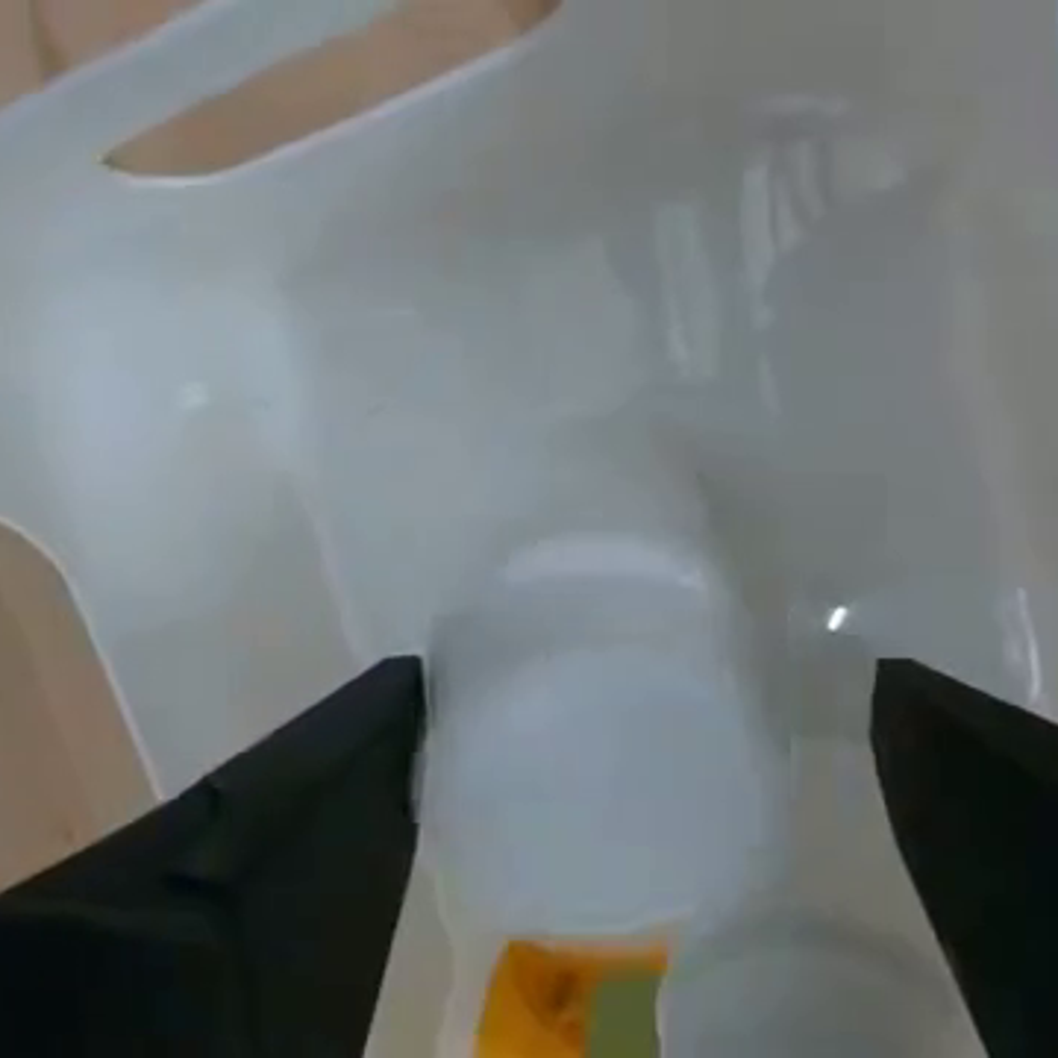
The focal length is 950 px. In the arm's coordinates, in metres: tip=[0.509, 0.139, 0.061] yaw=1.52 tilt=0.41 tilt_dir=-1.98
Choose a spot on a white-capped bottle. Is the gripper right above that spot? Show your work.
White-capped bottle: pixel (601, 747)
Spot straight below the gripper: (662, 693)
Gap right in the image ~ -0.003 m
Gap up in the image ~ -0.002 m
Image right, in the arm's axes = (cos(yaw), sin(yaw)) = (cos(1.52), sin(1.52)) = (0.051, 0.999)
Image up, in the arm's axes = (-sin(yaw), cos(yaw)) = (-0.999, 0.051)
Move = gap right * image right + gap up * image up = -0.003 * (0.051, 0.999) + (-0.002) * (-0.999, 0.051) = (0.002, -0.003) m
Goal = tip + move = (0.509, 0.139) + (0.002, -0.003) = (0.511, 0.136) m
Length of the move = sqrt(0.002**2 + (-0.003)**2) = 0.004 m
Lined up (within 0.02 m)? 0.004 < 0.02, so yes
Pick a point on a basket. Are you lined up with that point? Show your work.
Basket: pixel (145, 351)
Spot straight below the gripper: (662, 693)
Gap right in the image ~ -0.127 m
Gap up in the image ~ 0.036 m
Image right, in the arm's axes = (cos(yaw), sin(yaw)) = (cos(1.52), sin(1.52)) = (0.051, 0.999)
Image up, in the arm's axes = (-sin(yaw), cos(yaw)) = (-0.999, 0.051)
Move = gap right * image right + gap up * image up = -0.127 * (0.051, 0.999) + 0.036 * (-0.999, 0.051) = (-0.042, -0.125) m
Goal = tip + move = (0.509, 0.139) + (-0.042, -0.125) = (0.467, 0.014) m
Length of the move = sqrt((-0.042)**2 + (-0.125)**2) = 0.132 m
Lined up (within 0.02 m)? 0.132 >= 0.02, so no
